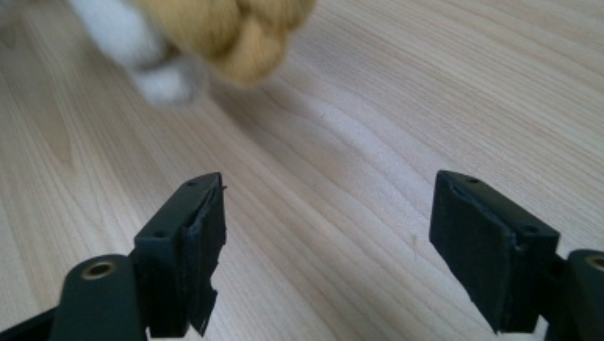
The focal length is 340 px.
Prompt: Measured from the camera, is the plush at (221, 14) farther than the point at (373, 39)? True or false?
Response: False

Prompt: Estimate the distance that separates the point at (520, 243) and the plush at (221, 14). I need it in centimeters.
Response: 9.1 cm

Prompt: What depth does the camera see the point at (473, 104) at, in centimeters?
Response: 16.6 cm

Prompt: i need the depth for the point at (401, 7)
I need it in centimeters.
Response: 20.7 cm

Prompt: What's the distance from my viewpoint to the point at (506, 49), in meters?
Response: 0.179 m

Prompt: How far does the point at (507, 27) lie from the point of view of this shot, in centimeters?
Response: 18.7 cm

